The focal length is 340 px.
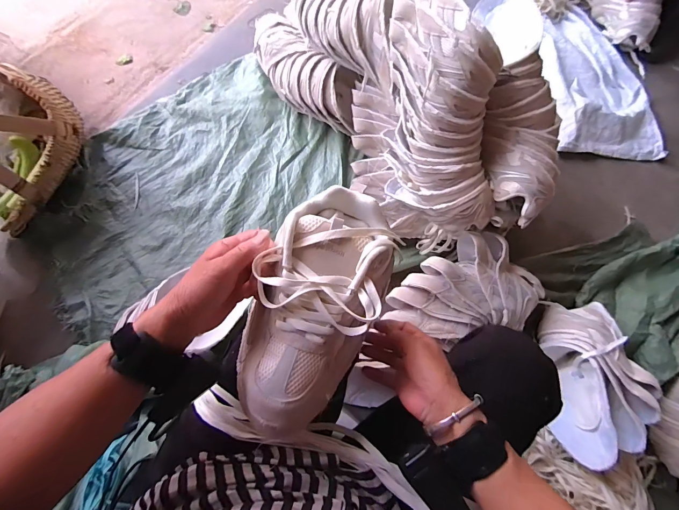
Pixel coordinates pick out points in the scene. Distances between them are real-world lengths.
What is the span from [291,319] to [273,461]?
15.5 centimetres

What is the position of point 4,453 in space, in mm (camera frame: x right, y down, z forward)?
(-237, 140, 240)

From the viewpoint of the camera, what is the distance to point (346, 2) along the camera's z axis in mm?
710

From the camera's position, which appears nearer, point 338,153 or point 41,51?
point 338,153

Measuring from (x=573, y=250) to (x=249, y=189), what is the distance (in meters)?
0.883

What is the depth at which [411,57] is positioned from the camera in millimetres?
614

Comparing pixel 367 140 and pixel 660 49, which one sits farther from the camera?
pixel 660 49

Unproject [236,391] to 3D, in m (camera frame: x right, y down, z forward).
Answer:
(-0.109, 0.145, 0.362)

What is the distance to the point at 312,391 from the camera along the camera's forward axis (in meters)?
0.335

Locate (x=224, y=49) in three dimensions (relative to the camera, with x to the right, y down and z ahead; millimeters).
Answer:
(-357, -638, 1059)

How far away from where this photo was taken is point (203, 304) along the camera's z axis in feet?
1.018

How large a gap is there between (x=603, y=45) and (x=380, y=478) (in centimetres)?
154.6

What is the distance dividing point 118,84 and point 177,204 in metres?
0.461

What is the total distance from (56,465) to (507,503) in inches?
14.55

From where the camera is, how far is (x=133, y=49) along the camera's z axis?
1.053m

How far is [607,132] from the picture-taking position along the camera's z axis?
1.069m

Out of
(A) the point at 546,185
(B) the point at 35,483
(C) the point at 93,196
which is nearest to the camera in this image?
(B) the point at 35,483

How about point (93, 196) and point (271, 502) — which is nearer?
point (271, 502)

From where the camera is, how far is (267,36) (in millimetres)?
920

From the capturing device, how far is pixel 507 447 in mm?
313

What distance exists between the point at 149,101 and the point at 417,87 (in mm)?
803

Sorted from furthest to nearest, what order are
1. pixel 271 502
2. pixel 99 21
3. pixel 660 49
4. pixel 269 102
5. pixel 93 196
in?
1. pixel 660 49
2. pixel 99 21
3. pixel 269 102
4. pixel 93 196
5. pixel 271 502

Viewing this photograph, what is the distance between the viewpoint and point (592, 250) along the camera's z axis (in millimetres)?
944
